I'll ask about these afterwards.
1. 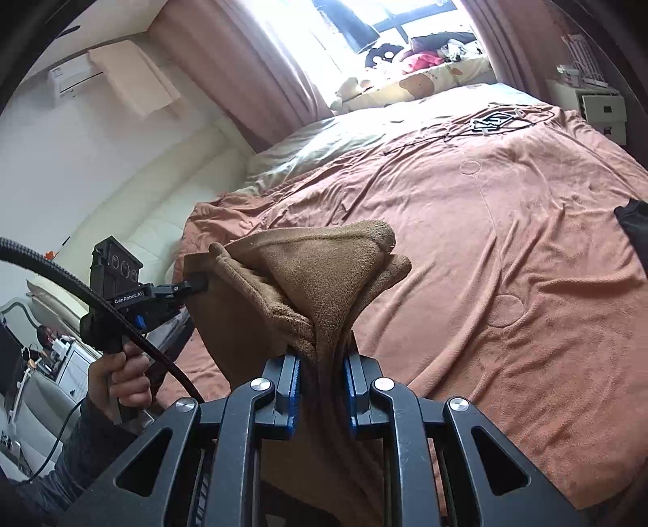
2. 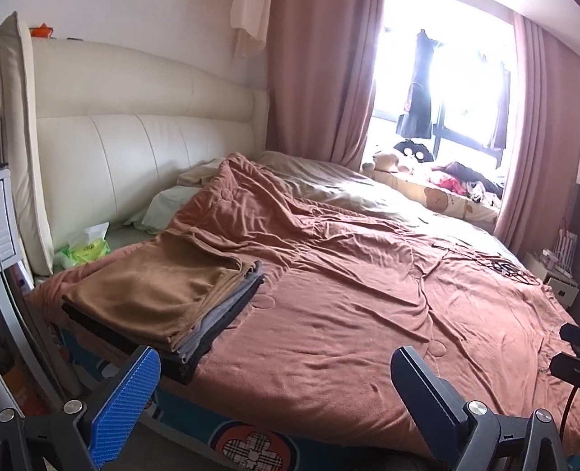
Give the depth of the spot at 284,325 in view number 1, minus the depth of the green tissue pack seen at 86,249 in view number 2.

-46.9 cm

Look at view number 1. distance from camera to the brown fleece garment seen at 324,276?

11.1 cm

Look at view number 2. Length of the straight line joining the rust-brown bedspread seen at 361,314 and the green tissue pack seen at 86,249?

69.3 cm

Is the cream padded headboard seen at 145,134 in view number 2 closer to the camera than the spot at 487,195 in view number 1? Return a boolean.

False

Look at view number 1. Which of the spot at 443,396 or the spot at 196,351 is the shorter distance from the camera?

The spot at 443,396

